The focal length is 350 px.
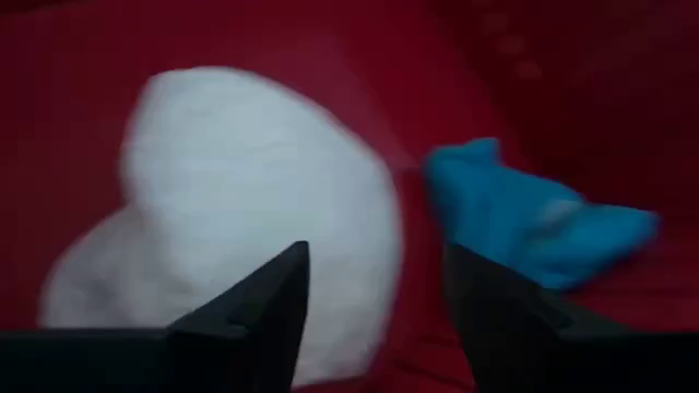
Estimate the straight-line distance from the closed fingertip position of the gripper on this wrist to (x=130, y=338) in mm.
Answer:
81

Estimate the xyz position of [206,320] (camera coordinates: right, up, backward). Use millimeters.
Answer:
(-25, -21, -62)

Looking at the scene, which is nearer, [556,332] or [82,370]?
[82,370]

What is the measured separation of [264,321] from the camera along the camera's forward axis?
64 millimetres

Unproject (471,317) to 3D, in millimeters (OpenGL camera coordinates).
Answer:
(30, -29, -88)

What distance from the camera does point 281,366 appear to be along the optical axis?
7.5 centimetres

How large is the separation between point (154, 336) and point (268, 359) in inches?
1.38

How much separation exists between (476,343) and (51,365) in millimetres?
81

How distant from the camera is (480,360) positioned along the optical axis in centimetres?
8.4

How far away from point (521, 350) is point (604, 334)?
0.053 feet

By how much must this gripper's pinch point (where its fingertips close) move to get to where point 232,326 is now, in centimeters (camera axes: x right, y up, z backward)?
(-3.0, -0.2, 5.0)

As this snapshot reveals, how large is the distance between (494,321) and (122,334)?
0.228 feet

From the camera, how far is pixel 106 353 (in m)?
0.035

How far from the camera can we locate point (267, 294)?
0.234 ft

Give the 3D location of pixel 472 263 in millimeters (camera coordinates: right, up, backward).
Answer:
(30, -16, -89)

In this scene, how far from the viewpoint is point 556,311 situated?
0.212ft

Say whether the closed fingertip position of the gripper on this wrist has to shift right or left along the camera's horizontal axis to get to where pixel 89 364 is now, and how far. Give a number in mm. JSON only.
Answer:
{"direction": "left", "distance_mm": 37}

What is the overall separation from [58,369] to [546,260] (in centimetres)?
26.6

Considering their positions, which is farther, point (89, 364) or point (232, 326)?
point (232, 326)

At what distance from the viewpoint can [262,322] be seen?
6.3 centimetres

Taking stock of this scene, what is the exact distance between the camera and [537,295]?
72 mm

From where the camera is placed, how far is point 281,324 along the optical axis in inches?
2.88

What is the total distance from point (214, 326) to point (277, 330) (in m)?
0.016

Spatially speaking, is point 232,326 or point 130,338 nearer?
point 130,338
